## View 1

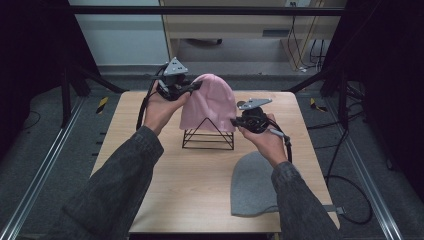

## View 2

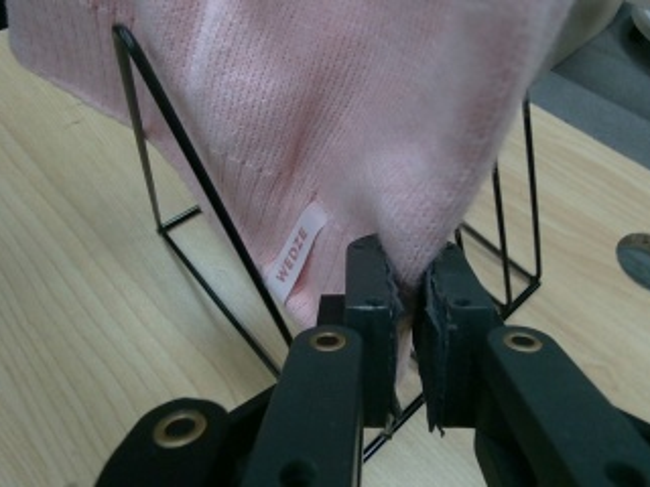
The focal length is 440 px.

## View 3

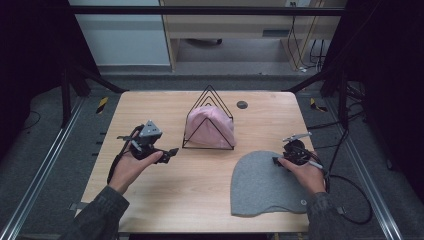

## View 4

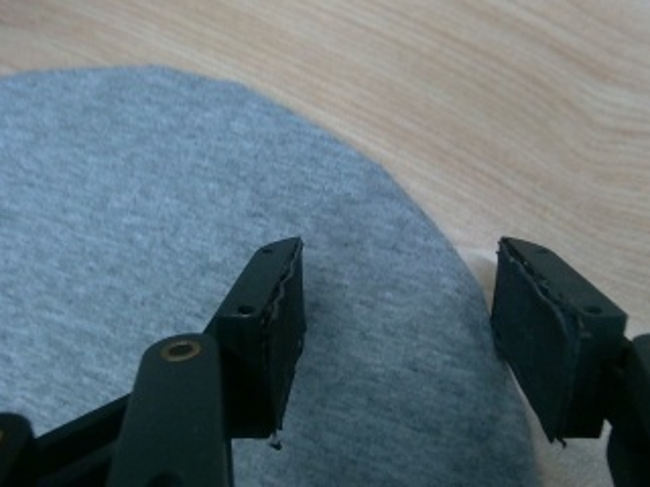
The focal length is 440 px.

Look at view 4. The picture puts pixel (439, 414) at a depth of 101 mm.
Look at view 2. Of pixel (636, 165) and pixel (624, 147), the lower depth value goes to pixel (636, 165).
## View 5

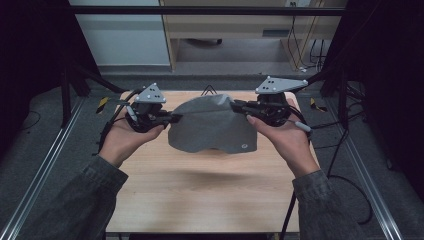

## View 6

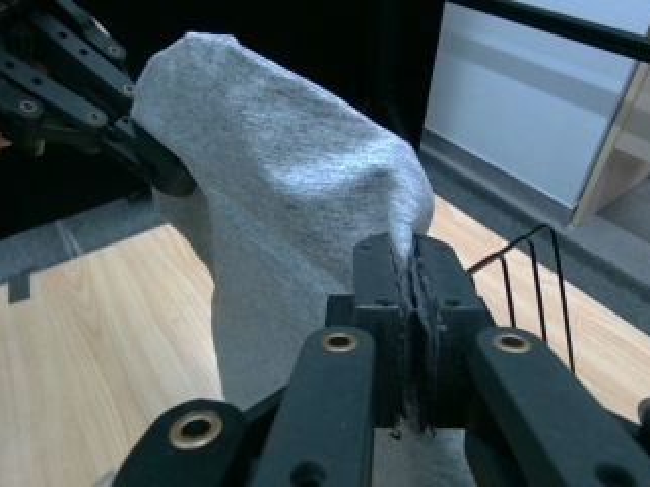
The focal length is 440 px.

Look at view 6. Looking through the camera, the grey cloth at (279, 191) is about 120 mm away.
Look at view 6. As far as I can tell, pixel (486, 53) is 1496 mm from the camera.
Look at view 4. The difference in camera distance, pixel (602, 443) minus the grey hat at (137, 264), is -24 mm.
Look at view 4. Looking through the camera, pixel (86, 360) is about 113 mm away.
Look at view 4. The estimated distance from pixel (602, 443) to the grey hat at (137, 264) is 120 mm.
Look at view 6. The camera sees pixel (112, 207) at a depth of 1630 mm.
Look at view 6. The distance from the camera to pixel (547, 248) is 1405 mm.
